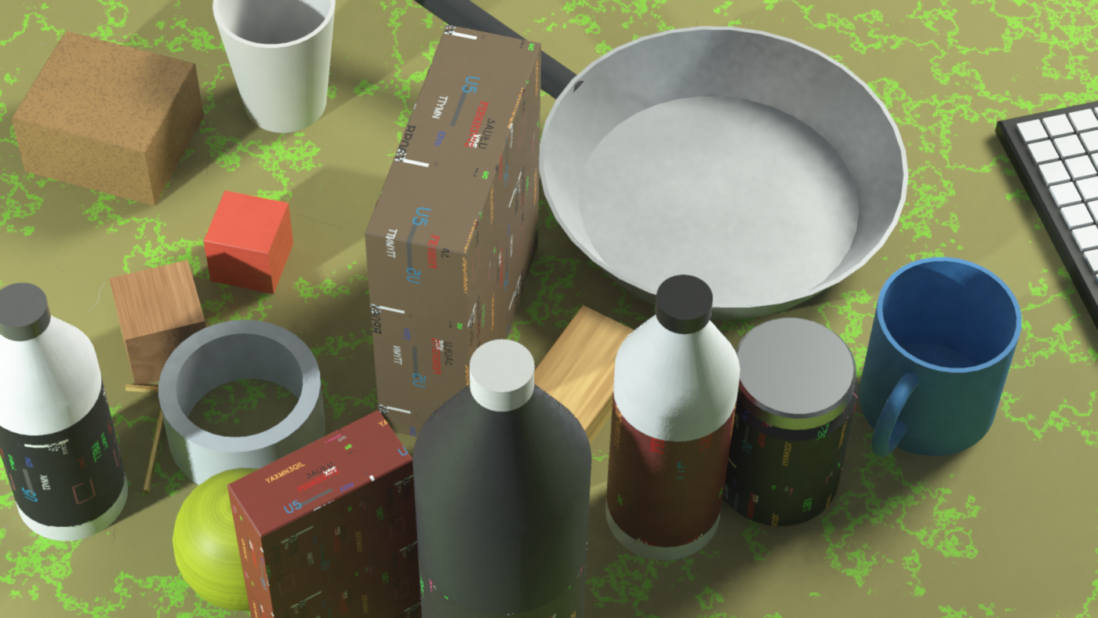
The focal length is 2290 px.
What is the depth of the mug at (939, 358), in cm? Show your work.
True size: about 12.2 cm
Edge pixels: (919, 454), (961, 259)
Size in pixels = sqrt((961 - 919)^2 + (454 - 259)^2) = 199 px
Distance from the camera = focal length * true size / size in pixels = 2290 * 12.2 / 199 = 140.4 cm
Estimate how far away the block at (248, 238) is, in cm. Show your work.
True size: about 5.9 cm
Edge pixels: (239, 286), (257, 197)
Size in pixels = sqrt((257 - 239)^2 + (286 - 197)^2) = 91 px
Distance from the camera = focal length * true size / size in pixels = 2290 * 5.9 / 91 = 148.5 cm
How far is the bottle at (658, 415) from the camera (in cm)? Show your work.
True size: about 6.7 cm
Edge pixels: (612, 412), (732, 421)
Size in pixels = sqrt((732 - 612)^2 + (421 - 412)^2) = 120 px
Distance from the camera = focal length * true size / size in pixels = 2290 * 6.7 / 120 = 127.9 cm
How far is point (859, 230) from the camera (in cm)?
150.2
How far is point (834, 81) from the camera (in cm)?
154.5
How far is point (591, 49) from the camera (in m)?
1.608
